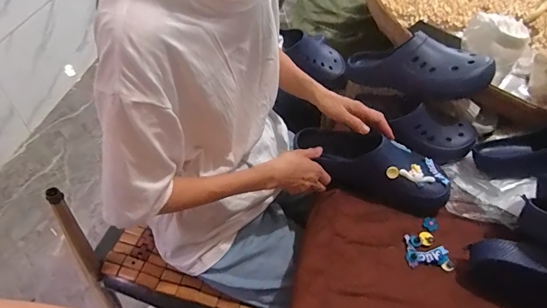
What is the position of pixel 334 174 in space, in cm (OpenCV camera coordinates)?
(11.1, 3.7, 68.5)

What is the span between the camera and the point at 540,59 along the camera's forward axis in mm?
773

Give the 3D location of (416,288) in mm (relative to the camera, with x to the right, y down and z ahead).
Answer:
(226, 213, 591)

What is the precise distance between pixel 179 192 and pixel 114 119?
178 mm

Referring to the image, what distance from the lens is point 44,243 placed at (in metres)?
1.31

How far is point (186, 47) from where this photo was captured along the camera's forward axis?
444 millimetres

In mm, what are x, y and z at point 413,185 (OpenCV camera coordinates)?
(243, 55, 651)

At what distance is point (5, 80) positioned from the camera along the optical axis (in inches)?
56.73

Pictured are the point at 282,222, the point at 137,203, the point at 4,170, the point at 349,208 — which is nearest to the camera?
the point at 137,203

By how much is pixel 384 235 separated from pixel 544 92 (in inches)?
18.31

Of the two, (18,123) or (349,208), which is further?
(18,123)

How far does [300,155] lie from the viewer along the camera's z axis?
0.65 metres

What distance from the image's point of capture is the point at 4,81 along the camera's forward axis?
144.1 centimetres

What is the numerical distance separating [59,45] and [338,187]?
1500mm

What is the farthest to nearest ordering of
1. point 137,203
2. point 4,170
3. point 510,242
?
point 4,170, point 510,242, point 137,203

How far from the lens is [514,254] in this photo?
563 millimetres

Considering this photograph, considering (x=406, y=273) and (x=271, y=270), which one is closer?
(x=406, y=273)

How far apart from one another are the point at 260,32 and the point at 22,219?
1.32 m

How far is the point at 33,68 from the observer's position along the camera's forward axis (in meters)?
1.57

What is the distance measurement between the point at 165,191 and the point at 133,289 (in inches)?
13.37

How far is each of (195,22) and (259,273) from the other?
47.3 cm

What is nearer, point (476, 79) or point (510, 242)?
point (510, 242)

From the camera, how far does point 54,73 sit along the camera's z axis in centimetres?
167.5
